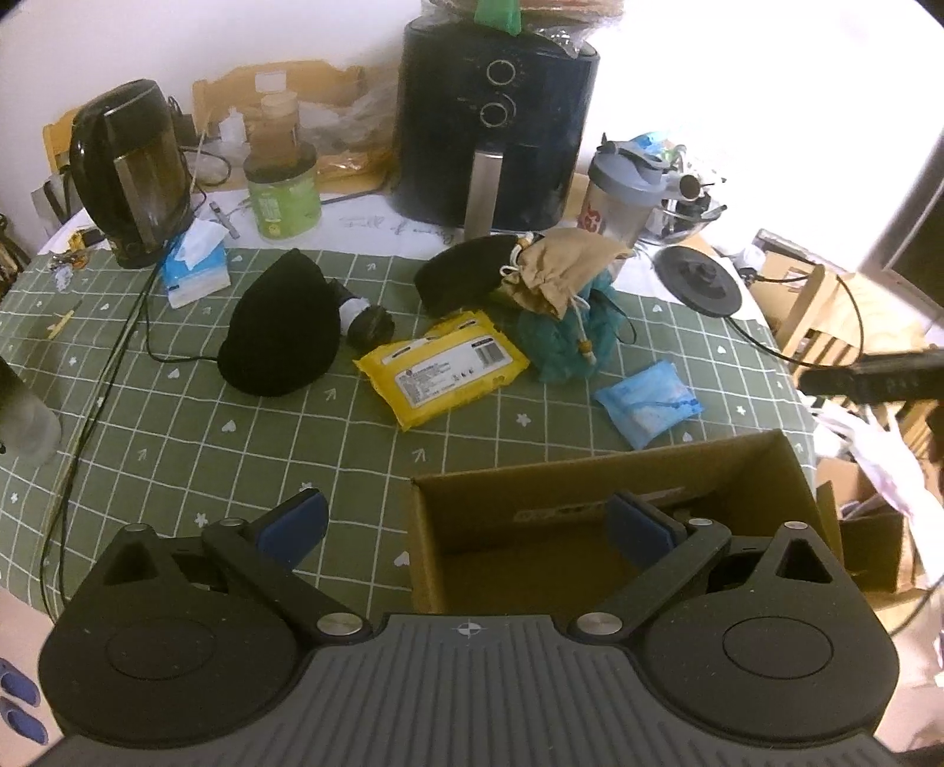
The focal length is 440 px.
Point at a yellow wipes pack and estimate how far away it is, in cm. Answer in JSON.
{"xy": [434, 374], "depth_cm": 38.9}
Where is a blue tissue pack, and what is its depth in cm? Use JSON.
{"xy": [647, 403], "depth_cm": 42.5}
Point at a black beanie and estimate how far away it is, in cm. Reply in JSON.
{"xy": [283, 337], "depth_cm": 35.7}
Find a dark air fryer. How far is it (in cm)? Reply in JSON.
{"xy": [493, 107], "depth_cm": 40.4}
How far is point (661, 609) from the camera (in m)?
0.061
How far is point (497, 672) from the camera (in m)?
0.049
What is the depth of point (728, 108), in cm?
61.7
